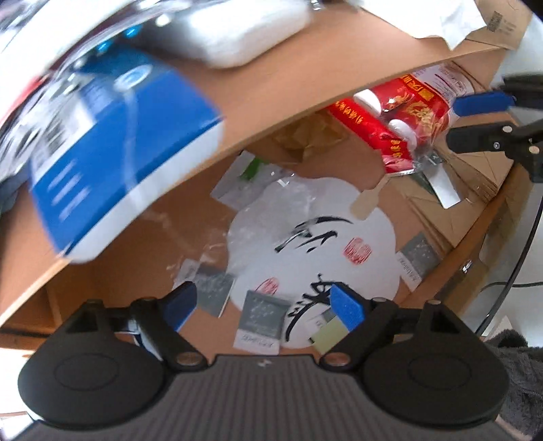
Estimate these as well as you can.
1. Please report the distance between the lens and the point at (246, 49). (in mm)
105
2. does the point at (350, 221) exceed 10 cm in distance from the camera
Yes.
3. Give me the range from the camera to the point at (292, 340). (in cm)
23.9
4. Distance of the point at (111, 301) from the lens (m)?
0.263
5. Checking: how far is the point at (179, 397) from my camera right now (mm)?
44
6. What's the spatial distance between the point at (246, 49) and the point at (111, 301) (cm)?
30.3
